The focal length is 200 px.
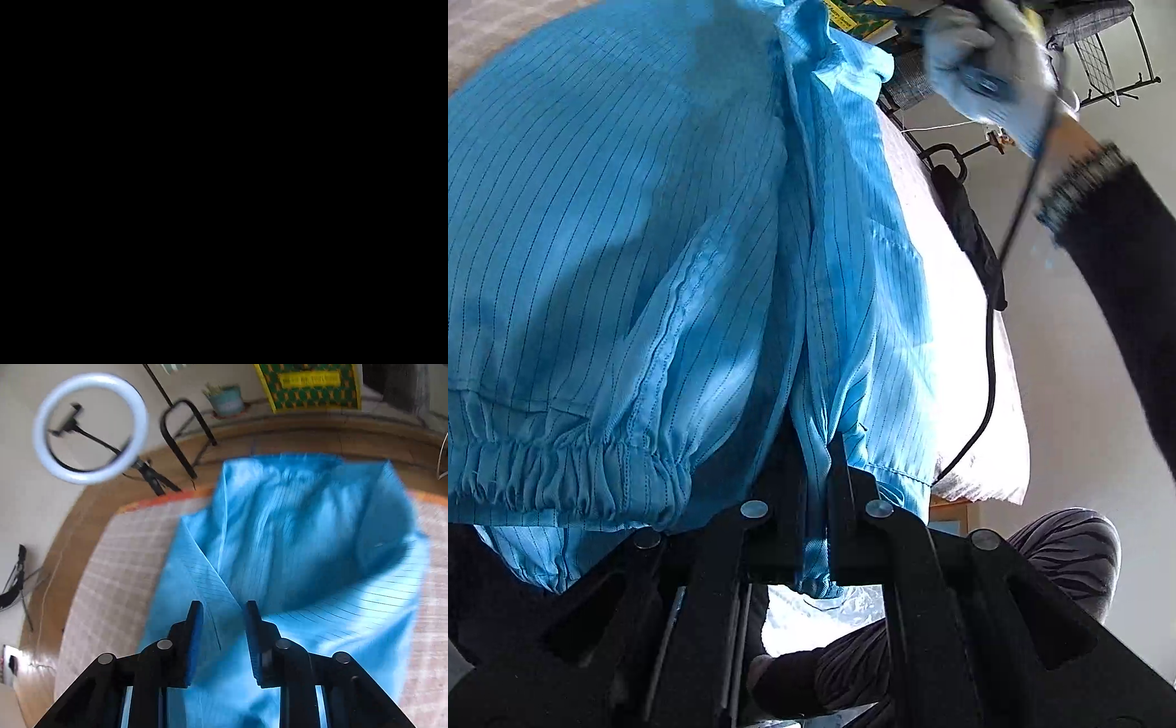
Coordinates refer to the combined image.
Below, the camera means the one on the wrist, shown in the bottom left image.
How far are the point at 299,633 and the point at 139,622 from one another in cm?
24.3

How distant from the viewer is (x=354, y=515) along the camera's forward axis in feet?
0.618

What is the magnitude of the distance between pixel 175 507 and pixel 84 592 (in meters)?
0.326

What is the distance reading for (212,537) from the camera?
26.8cm

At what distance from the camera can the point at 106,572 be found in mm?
399

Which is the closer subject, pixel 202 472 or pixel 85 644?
pixel 85 644

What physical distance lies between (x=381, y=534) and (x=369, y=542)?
0.016 metres

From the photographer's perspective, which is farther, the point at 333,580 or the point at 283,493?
the point at 283,493

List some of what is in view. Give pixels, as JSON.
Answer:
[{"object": "checked blanket", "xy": [447, 615]}]

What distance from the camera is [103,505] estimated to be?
141.3 cm

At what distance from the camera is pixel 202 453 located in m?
1.072

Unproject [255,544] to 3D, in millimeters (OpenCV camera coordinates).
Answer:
(37, -1, 231)

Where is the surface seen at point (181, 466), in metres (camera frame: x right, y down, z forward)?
(-0.262, -0.487, 1.141)

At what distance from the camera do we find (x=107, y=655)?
0.217 feet

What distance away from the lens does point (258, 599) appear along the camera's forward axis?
0.200m

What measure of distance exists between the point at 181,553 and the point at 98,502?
1691 millimetres

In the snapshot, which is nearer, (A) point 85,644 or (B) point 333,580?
(B) point 333,580

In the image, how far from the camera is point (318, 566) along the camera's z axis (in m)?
0.188
